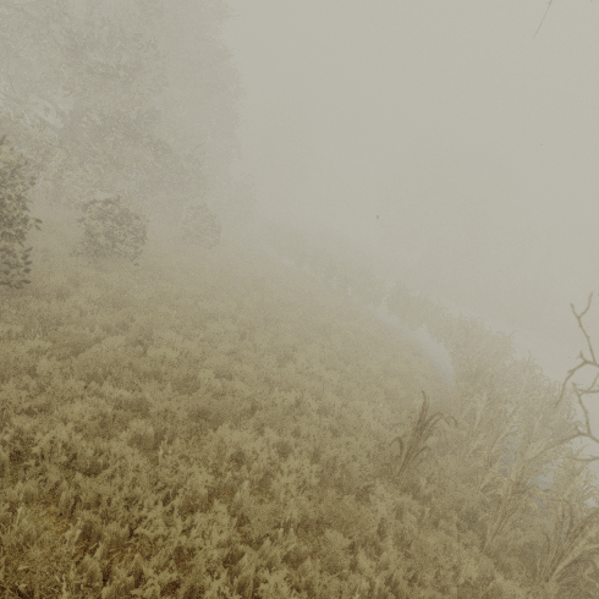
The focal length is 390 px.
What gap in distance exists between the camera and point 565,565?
19.2 feet

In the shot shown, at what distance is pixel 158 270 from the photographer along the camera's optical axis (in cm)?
1544

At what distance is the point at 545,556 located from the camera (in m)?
6.56

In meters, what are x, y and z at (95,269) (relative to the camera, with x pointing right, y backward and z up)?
(-6.68, -13.13, 1.02)

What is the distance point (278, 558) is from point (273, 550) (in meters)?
0.10

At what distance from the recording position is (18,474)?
5268 millimetres

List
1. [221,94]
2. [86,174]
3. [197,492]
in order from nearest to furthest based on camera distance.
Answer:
[197,492] → [86,174] → [221,94]

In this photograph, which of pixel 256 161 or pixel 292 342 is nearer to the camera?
pixel 292 342

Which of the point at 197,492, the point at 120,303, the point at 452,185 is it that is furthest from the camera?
the point at 452,185

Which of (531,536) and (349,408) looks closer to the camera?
(531,536)

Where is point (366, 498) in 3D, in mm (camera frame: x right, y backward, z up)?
(1200, -7092, -3513)

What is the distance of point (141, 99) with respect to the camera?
47.9ft

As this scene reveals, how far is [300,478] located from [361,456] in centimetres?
189

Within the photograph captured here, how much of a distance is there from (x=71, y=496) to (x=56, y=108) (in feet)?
62.0

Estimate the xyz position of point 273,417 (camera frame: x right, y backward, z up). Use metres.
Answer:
(-0.50, -7.84, -2.30)

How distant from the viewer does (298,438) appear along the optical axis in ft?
25.3

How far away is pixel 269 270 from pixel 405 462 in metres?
15.2

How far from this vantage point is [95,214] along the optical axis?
13080 millimetres

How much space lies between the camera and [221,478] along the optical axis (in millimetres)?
6208

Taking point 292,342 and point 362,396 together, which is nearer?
point 362,396

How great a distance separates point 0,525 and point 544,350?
103 feet
